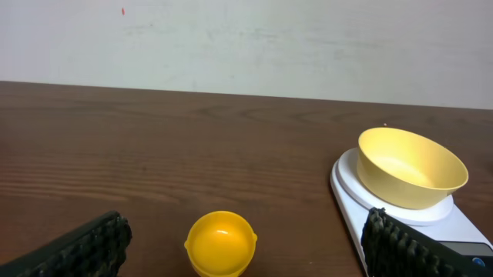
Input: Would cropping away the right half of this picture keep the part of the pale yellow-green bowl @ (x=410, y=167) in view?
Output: No.
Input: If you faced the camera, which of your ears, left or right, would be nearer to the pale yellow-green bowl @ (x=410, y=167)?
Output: Left.
